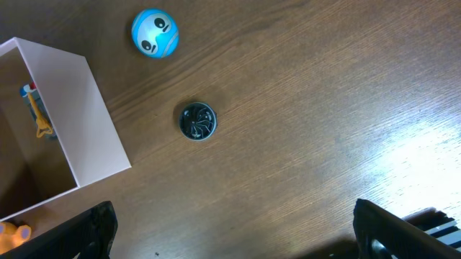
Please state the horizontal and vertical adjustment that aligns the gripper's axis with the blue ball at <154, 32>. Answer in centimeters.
It's 9.1 cm left and 6.0 cm up in the gripper's frame.
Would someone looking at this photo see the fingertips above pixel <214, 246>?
Yes.
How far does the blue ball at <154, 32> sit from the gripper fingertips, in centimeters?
Close to 25.8 cm.
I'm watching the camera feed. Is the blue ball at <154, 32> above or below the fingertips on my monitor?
In the image, the blue ball at <154, 32> is above the fingertips.
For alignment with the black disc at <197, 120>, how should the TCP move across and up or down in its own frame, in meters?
It's 0.043 m left and 0.050 m down.
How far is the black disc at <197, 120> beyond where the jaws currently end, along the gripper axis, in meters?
Around 0.221 m to go.
